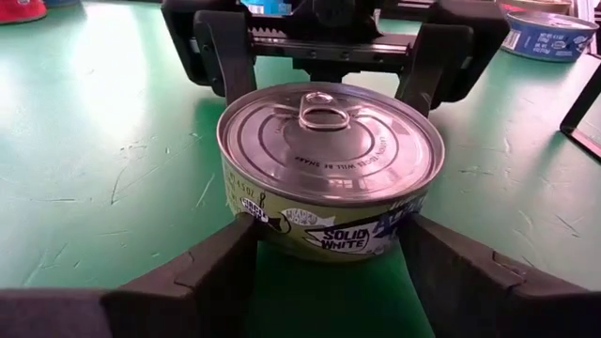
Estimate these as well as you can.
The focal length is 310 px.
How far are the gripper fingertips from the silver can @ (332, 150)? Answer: about 2.8 centimetres
